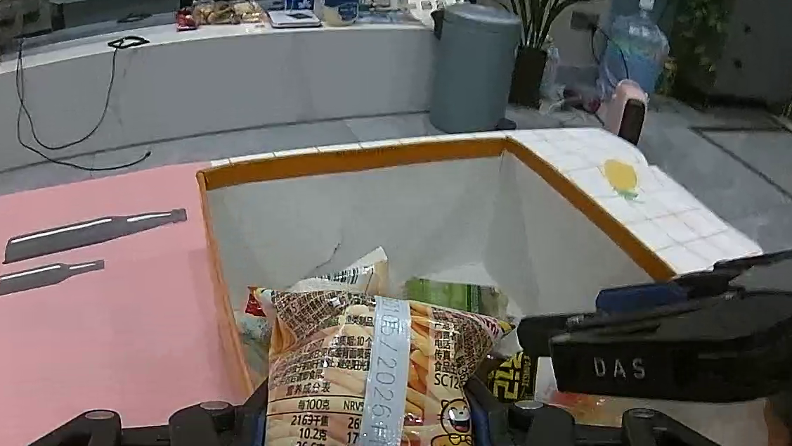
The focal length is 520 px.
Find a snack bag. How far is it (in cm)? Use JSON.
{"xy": [368, 419], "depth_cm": 11.3}
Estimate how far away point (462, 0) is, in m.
1.662
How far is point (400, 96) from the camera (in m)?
1.686
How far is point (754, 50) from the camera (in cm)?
215.0
